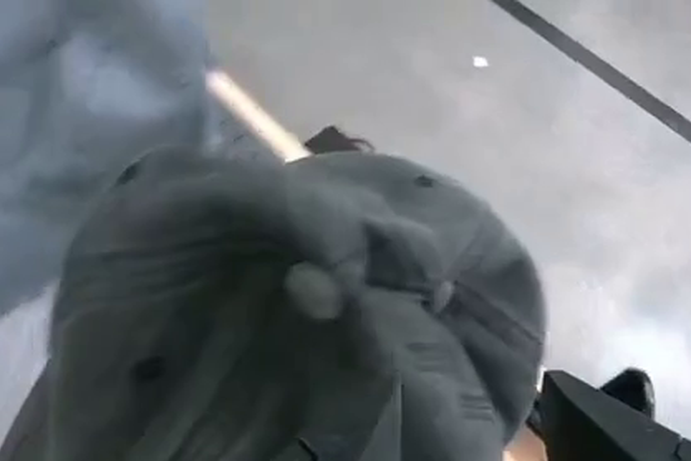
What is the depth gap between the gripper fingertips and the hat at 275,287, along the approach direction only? 68 mm
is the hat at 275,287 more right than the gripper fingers no
